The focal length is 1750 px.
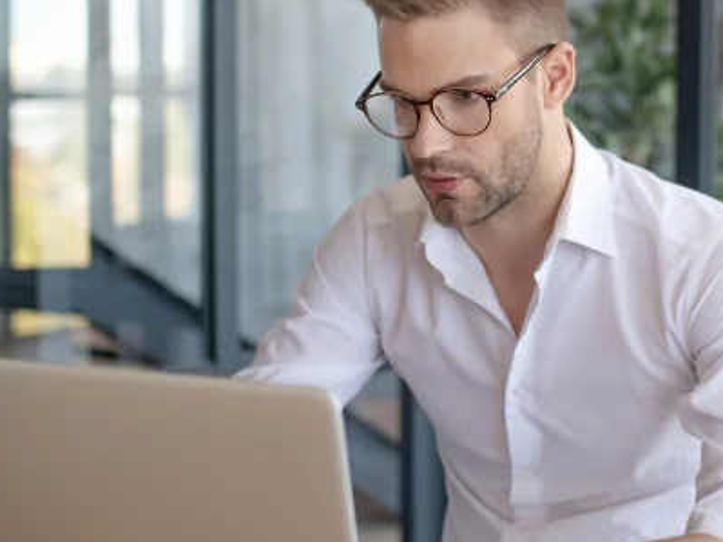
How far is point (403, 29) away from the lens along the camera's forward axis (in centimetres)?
212

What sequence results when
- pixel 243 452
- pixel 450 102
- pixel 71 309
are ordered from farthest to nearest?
pixel 71 309, pixel 450 102, pixel 243 452

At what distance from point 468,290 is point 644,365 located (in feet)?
0.82

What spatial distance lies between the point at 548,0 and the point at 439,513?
1.79m

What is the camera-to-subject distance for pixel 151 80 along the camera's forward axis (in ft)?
10.5

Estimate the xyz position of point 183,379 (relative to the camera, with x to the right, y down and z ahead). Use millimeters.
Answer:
(-138, 84, 1358)

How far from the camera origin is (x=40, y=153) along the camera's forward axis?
9.90 feet

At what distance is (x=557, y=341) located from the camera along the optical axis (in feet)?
7.49

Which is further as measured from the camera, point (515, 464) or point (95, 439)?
point (515, 464)

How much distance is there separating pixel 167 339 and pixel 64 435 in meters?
1.85

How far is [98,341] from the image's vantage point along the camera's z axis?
315cm

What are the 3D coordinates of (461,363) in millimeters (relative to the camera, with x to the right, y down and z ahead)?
(134, 124, 2356)

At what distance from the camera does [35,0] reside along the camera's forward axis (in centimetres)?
298

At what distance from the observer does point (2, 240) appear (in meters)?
2.93

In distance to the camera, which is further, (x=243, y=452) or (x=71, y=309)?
(x=71, y=309)

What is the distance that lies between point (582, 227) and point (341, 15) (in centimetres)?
145

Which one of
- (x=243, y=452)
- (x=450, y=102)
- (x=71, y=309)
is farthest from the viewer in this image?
(x=71, y=309)

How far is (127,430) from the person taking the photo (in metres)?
1.38

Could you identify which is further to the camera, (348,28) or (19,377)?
(348,28)

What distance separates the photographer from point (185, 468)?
1.36 m

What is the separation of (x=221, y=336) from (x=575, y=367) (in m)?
1.15

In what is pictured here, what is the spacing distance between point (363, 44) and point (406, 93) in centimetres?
154

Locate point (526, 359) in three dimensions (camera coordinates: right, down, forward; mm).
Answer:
(215, 116, 2284)
